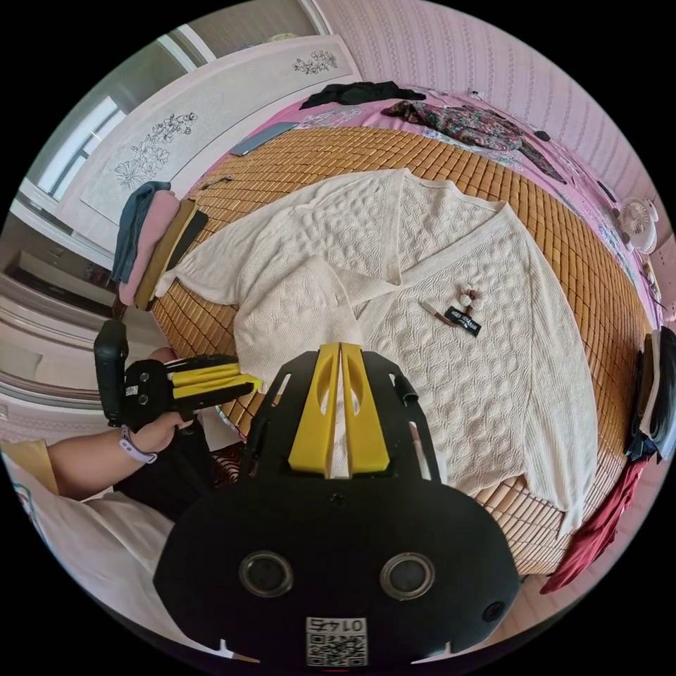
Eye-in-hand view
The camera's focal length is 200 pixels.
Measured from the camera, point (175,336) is fifteen inches away.
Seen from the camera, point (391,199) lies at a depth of twelve inches.
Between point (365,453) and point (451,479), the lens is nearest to point (365,453).
